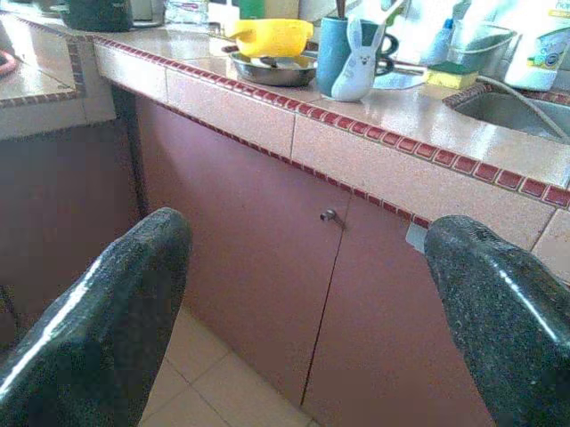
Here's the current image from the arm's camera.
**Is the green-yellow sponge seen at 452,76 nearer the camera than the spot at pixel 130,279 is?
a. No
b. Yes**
a. No

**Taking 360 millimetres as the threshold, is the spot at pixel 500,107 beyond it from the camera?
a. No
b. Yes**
b. Yes

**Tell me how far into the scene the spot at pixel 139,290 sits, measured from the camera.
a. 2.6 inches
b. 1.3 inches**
a. 2.6 inches

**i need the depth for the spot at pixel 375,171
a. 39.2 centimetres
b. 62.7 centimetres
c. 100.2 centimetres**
a. 39.2 centimetres

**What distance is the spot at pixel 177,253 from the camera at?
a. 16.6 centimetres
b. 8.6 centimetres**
b. 8.6 centimetres

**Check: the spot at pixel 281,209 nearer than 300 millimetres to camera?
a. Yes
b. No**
b. No

